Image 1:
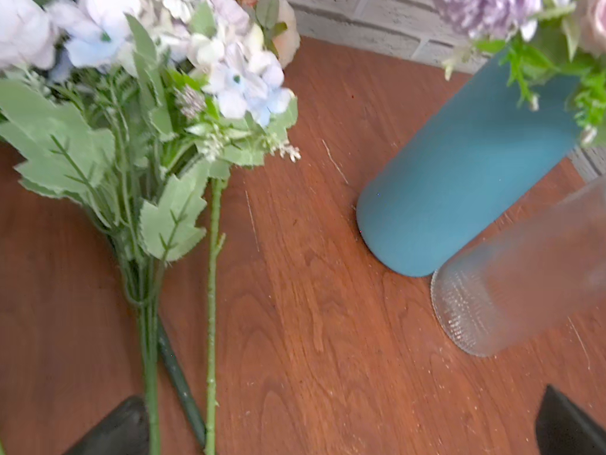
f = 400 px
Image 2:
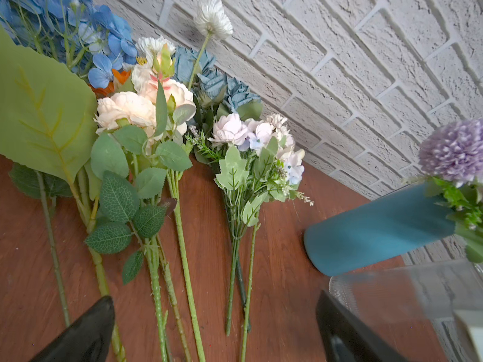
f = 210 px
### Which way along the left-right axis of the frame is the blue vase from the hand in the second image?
right

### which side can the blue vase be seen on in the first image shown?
right

